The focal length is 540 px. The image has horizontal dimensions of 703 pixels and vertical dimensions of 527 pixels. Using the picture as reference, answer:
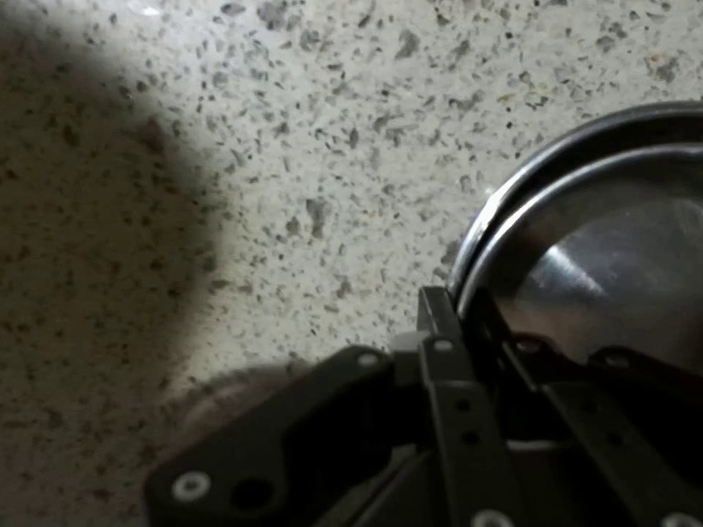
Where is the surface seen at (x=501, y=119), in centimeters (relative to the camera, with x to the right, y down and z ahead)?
(5.0, -4.8, 17.9)

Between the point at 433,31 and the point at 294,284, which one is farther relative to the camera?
the point at 294,284

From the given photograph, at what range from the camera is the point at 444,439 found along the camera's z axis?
8.8 cm

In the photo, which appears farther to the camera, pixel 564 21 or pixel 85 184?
pixel 85 184

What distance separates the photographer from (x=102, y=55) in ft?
0.591

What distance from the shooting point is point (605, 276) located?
0.180 meters

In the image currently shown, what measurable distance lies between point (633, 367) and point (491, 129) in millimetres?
94

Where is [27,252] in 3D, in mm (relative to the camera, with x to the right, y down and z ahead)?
(-120, -4, 200)

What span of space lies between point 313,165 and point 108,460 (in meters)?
0.149

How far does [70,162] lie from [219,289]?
6.8 cm

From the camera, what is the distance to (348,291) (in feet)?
0.648

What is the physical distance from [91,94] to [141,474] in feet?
0.495

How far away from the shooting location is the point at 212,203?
192mm

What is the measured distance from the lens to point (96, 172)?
19.1 centimetres

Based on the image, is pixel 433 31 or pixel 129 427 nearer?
pixel 433 31

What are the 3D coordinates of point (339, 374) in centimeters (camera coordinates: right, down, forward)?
(-0.3, 2.4, 11.4)

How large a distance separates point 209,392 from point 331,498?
115 mm

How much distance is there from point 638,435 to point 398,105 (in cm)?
12.5

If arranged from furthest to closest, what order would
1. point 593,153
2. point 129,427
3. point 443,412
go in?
1. point 129,427
2. point 593,153
3. point 443,412

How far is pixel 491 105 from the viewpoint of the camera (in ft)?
0.583

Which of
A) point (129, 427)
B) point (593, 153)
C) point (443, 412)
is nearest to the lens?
point (443, 412)

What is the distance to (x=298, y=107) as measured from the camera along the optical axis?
0.595 feet

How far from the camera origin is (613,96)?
17.5 centimetres
